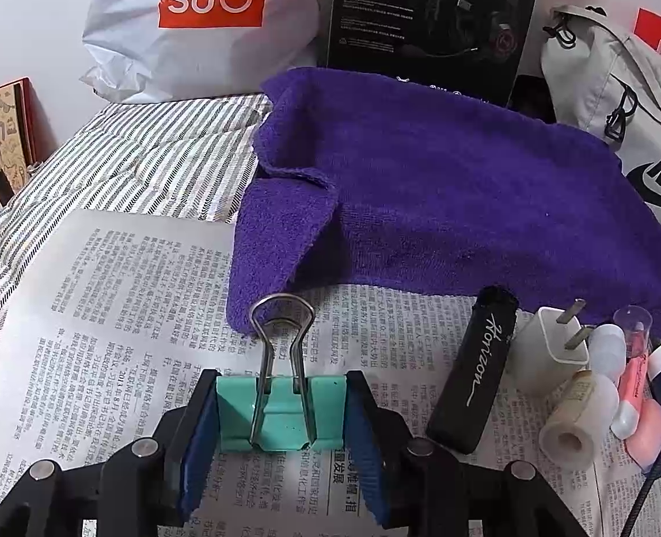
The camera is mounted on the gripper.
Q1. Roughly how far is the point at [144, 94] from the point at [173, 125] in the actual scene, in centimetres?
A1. Around 7.5 cm.

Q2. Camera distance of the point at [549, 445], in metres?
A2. Around 0.112 m.

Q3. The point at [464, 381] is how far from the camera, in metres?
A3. Around 0.124 m.

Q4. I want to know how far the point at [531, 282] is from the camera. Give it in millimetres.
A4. Around 147 mm.

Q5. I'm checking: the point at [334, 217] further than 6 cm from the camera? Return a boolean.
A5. True

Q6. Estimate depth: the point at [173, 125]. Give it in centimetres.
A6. Around 25.5 cm.

